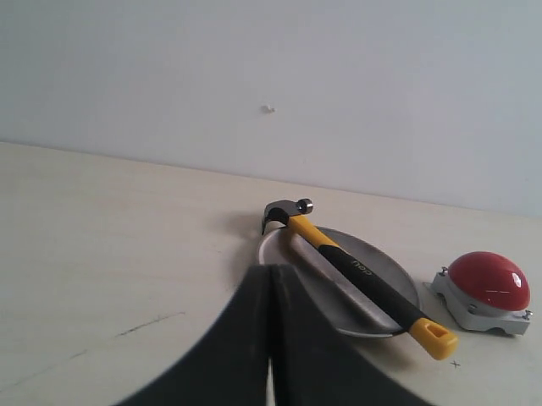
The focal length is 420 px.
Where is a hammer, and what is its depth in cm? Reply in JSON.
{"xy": [439, 342], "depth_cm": 38.3}
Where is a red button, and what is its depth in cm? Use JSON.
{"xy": [488, 277], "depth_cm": 48.2}
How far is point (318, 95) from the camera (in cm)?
65.9
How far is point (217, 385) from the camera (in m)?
0.063
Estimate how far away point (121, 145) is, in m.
0.642
